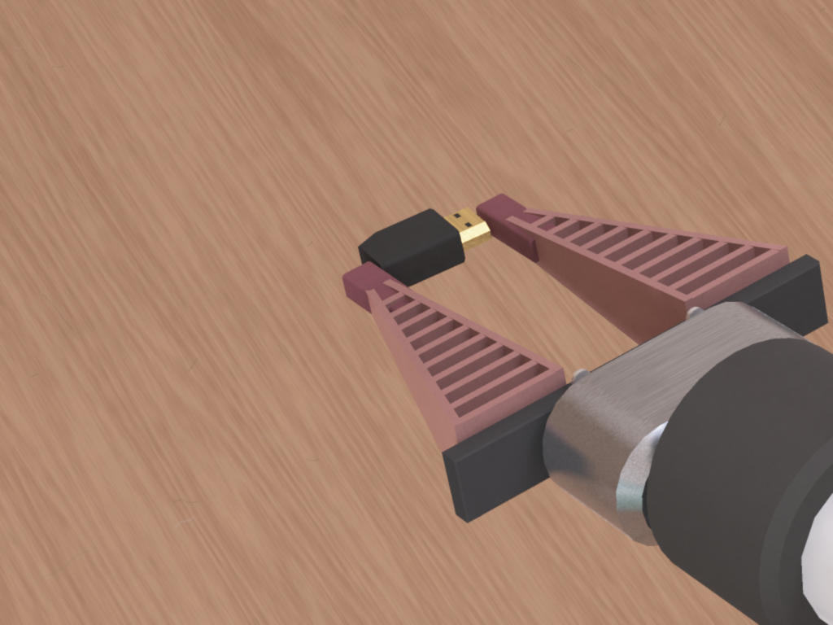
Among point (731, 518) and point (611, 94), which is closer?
point (731, 518)

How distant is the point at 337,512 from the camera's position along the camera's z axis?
1.255m

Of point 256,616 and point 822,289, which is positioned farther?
point 256,616

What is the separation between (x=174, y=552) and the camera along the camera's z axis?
125.0 cm

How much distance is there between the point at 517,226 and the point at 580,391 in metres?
0.098

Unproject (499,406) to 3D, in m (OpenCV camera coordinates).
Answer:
(0.020, 0.022, 0.797)

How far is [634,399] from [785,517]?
0.207 ft

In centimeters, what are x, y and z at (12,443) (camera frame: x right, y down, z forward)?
(-15.3, 5.0, 128.8)

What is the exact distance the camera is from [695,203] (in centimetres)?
133.3

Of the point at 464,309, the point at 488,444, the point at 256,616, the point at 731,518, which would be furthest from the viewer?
the point at 464,309

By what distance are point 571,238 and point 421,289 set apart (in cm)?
45.6

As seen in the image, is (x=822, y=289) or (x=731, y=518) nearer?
(x=731, y=518)

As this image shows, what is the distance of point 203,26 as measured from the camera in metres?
1.416

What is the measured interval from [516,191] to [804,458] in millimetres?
619

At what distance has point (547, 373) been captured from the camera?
80.3 cm

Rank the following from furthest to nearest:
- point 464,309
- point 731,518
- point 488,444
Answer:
point 464,309 → point 488,444 → point 731,518

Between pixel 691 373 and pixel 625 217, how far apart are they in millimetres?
548

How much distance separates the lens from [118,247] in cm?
134.4

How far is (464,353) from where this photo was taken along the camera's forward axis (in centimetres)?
82.6

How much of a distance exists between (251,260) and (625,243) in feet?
1.626

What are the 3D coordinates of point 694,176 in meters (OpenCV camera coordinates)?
(0.110, -0.054, 1.342)

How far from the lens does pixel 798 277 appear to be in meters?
0.826

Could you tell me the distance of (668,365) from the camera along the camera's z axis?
79.1 centimetres
